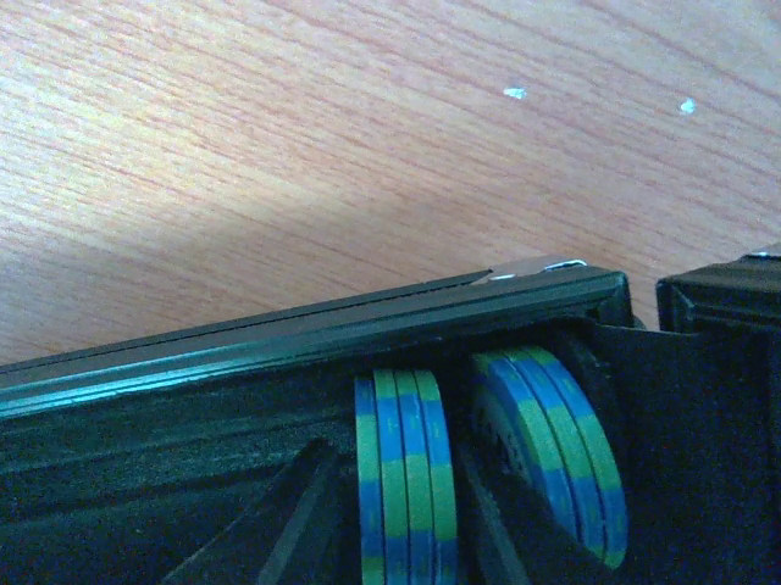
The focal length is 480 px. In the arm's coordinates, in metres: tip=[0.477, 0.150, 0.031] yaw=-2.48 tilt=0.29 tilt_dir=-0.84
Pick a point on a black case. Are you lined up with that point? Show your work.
Black case: at (142, 444)
Where the gripper would land: (396, 460)
Gap right in the image ≈ -0.057 m
Gap up in the image ≈ -0.003 m
Image right, in the arm's axes = (cos(yaw), sin(yaw)) = (cos(-2.48), sin(-2.48)) = (-0.789, -0.614)
Image up, in the arm's axes = (-sin(yaw), cos(yaw)) = (0.614, -0.789)
Move = gap right · image right + gap up · image up = -0.057 · (-0.789, -0.614) + (-0.003) · (0.614, -0.789) = (0.043, 0.037) m
New position = tip + move = (0.477, 0.150) + (0.043, 0.037) = (0.520, 0.187) m
Length of the move = √(0.043² + 0.037²) = 0.057 m
Lined up (within 0.02 m)? 0.057 ≥ 0.02, so no
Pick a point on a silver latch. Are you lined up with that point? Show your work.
Silver latch: at (525, 265)
Where the gripper would land: (396, 460)
Gap right in the image ≈ 0.028 m
Gap up in the image ≈ 0.038 m
Image right, in the arm's axes = (cos(yaw), sin(yaw)) = (cos(-2.48), sin(-2.48)) = (-0.789, -0.614)
Image up, in the arm's axes = (-sin(yaw), cos(yaw)) = (0.614, -0.789)
Move = gap right · image right + gap up · image up = 0.028 · (-0.789, -0.614) + 0.038 · (0.614, -0.789) = (0.001, -0.047) m
New position = tip + move = (0.477, 0.150) + (0.001, -0.047) = (0.478, 0.103) m
Length of the move = √(0.001² + (-0.047)²) = 0.047 m
Lined up (within 0.02 m)? 0.047 ≥ 0.02, so no
